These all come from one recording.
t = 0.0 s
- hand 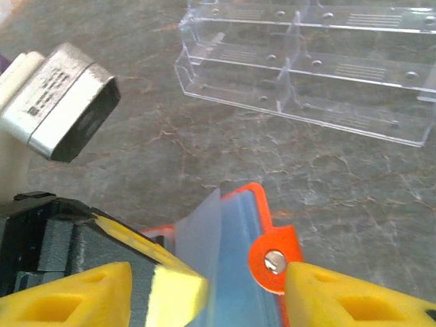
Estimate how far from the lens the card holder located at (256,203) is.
Around 190 millimeters
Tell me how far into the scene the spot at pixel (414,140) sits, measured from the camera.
Around 201 millimeters
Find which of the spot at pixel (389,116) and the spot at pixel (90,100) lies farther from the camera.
The spot at pixel (389,116)
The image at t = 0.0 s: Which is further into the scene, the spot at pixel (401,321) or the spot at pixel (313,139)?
The spot at pixel (313,139)
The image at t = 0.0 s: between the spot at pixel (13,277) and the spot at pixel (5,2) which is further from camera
The spot at pixel (5,2)
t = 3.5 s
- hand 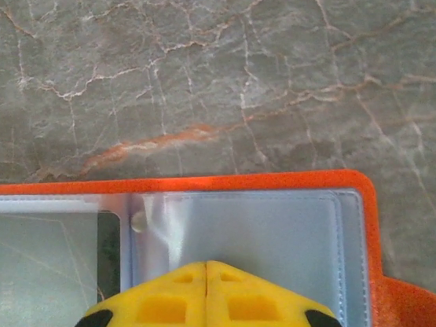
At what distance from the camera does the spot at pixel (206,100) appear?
Around 104 millimeters
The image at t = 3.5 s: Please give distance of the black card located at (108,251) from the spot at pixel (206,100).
Around 59 millimeters
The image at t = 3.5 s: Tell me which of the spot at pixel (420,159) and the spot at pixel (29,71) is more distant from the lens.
The spot at pixel (29,71)
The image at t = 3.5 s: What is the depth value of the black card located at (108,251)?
Around 97 millimeters
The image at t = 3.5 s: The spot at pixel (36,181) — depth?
Around 123 millimeters
